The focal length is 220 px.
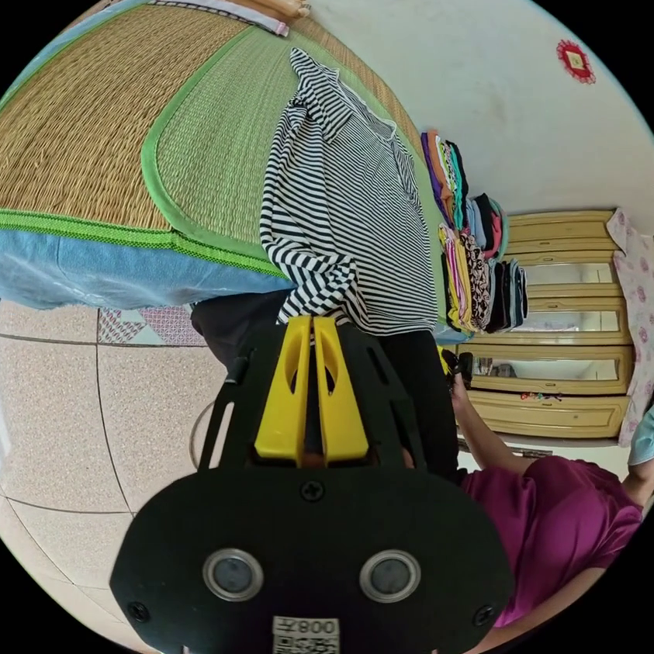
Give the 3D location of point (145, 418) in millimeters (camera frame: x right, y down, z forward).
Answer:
(-817, 422, 719)

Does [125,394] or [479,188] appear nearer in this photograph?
[125,394]

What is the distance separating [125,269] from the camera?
19.3 cm

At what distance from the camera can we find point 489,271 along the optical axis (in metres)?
1.623

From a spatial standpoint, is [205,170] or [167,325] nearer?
[205,170]

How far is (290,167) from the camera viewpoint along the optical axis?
13.18 inches

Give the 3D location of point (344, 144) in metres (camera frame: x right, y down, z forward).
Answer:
(0.056, -0.502, 0.476)

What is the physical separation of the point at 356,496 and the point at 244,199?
350 mm

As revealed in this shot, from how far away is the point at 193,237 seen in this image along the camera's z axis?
221 millimetres

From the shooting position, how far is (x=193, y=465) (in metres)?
0.866

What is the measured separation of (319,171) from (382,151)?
51.2 centimetres

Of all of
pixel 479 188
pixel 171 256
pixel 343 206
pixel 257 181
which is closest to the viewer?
pixel 171 256

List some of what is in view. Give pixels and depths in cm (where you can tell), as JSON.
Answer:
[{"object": "green mat", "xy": [209, 157], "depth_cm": 22.6}, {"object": "tan straw mat", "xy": [70, 126]}, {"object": "striped t-shirt", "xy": [347, 210], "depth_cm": 45.5}]

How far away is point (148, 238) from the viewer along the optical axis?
0.183m

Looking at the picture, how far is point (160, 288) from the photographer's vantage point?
264 mm

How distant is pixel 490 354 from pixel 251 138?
2917 mm

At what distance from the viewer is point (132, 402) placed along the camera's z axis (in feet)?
2.226

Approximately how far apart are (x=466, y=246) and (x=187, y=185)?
52.15 inches
